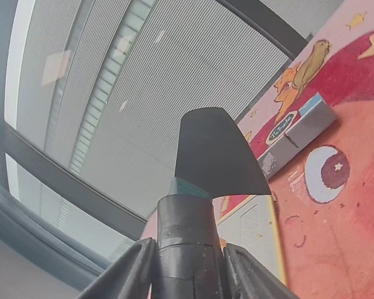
[request] What's the range from the camera to the knife at (216, 152)?
[reply] 13.6 cm
[request] How far back from the lens is the spot at (74, 244)?
[reply] 158.0 cm
[request] Tell me the distance from the viewpoint to the spot at (212, 165).
[reply] 12.9 cm
[request] Find out if the spot at (305, 100) is farther than 11 cm from the camera
(Y/N)
[reply] Y
[request] Distance of the spot at (151, 265) from the lens?
[reply] 7.5 cm
[request] Of the two, the spot at (158, 172) and the spot at (308, 143), which is closest to the camera?
[reply] the spot at (308, 143)
